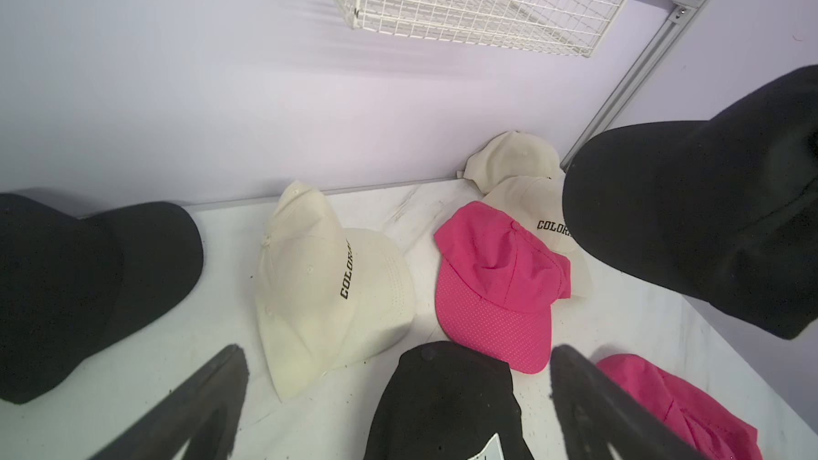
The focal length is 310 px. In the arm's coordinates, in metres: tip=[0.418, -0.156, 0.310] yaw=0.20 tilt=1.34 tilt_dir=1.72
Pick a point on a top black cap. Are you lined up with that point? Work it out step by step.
Top black cap: pixel (707, 207)
Where the gripper would land if lowered vertically: below the image
Offset right in the image ~ 0.219 m
Offset up in the image ~ 0.116 m
Image right, in the arm's axes = (cos(yaw), sin(yaw)) = (cos(0.20), sin(0.20)) = (0.980, 0.199)
Image up, in the arm's axes = (-sin(yaw), cos(yaw)) = (-0.199, 0.980)
Move = offset right * image right + offset up * image up = 0.219 * (0.980, 0.199) + 0.116 * (-0.199, 0.980) = (0.192, 0.157) m
Target = tip + move = (0.418, -0.156) + (0.192, 0.157) = (0.610, 0.001) m
Distance to move = sqrt(0.192**2 + 0.157**2) = 0.248 m
Lined up (within 0.02 m)? 0.248 >= 0.02, so no
